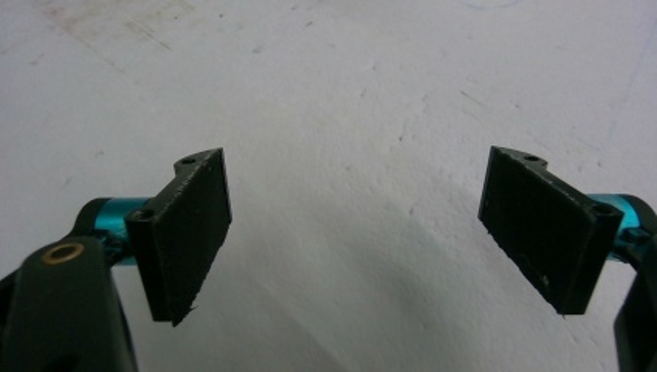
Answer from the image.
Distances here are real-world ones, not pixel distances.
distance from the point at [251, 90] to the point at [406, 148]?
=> 71 mm
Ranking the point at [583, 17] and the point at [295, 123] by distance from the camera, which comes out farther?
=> The point at [583, 17]
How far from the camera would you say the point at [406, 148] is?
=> 138 mm
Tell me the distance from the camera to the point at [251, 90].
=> 146 mm
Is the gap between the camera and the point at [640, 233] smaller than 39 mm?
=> No
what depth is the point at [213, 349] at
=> 96 mm
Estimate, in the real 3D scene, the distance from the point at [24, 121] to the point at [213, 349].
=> 115 mm
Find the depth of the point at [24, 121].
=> 128 mm
